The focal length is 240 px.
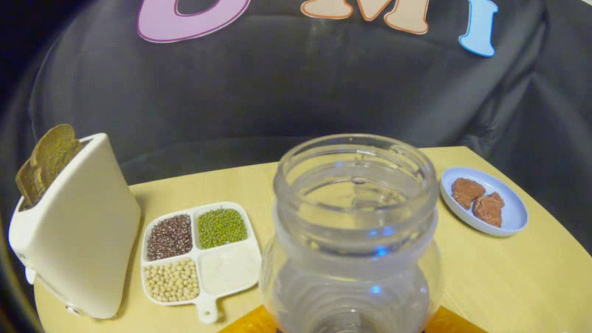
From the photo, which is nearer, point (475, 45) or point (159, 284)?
point (159, 284)

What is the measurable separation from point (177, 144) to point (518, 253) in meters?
0.713

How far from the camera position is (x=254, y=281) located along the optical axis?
0.715ft

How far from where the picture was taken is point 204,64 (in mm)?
425

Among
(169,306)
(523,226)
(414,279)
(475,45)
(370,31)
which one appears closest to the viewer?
(414,279)

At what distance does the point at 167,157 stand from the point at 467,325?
59.1 cm

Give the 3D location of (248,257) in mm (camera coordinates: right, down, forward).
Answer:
(-57, 109, 243)

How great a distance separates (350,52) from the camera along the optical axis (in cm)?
47.9

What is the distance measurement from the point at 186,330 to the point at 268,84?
49.4 cm

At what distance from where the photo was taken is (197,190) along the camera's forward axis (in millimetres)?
361

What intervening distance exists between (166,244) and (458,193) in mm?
471

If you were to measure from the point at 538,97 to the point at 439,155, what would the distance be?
69.4 centimetres

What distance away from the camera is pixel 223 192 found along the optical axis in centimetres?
35.9

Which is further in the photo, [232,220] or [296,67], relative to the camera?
[296,67]

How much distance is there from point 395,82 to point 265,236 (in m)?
0.517

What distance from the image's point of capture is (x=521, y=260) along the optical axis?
22.6 centimetres

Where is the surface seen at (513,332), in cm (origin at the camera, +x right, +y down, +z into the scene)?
(25.3, 22.6, 12.5)

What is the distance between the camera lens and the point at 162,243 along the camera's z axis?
247 mm

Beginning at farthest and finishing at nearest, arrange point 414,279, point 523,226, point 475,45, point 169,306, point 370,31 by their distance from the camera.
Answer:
point 475,45 > point 370,31 > point 523,226 > point 169,306 > point 414,279

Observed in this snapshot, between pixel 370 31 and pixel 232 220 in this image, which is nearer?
pixel 232 220

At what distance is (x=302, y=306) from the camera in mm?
76

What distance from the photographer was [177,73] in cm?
41.7

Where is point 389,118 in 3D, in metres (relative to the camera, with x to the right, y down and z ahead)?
(0.240, -0.155, 0.599)
